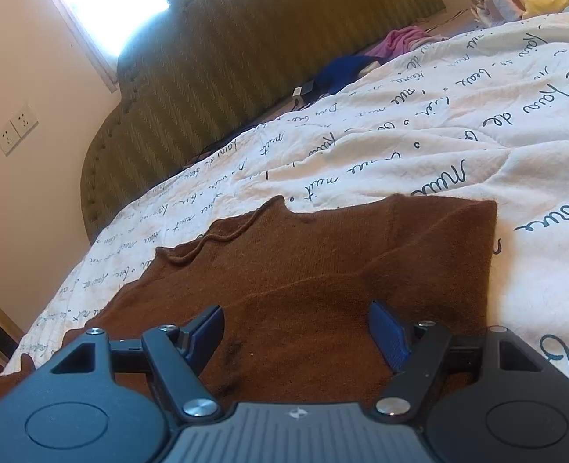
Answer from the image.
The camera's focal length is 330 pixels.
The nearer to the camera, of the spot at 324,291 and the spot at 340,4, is the spot at 324,291.
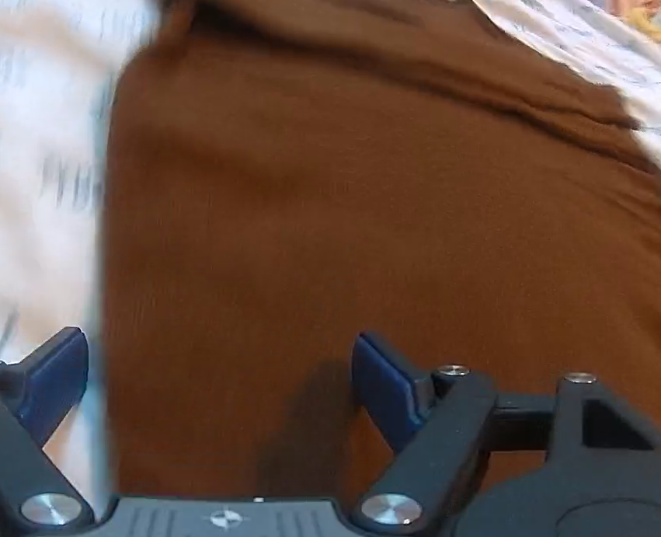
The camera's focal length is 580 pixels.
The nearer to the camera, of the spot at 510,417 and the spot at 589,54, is the spot at 510,417.
